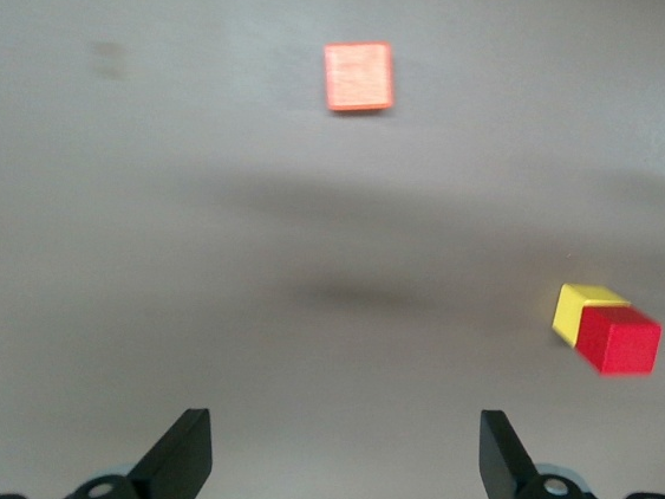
(1) distance from the red block at (620, 339) to the orange cube at (357, 67), in metres? No need to be exact. Format: JSON
Solution: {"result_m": 0.32}
(2) is the orange cube over 0.02 meters wide
Format: JSON
Solution: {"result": true}
